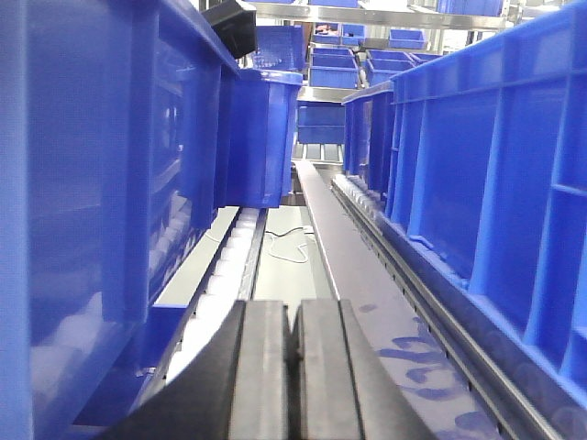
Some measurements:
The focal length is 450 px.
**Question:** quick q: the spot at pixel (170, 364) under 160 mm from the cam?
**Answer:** No.

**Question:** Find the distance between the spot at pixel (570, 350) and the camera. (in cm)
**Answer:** About 18.9 cm.

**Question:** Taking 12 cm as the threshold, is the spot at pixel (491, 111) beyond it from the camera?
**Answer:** Yes.

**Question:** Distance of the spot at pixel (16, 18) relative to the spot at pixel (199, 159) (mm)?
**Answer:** About 264 mm.

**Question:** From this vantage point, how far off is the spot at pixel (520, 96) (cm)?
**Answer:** About 22.6 cm.

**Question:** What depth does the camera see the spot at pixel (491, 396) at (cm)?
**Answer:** About 24.0 cm.

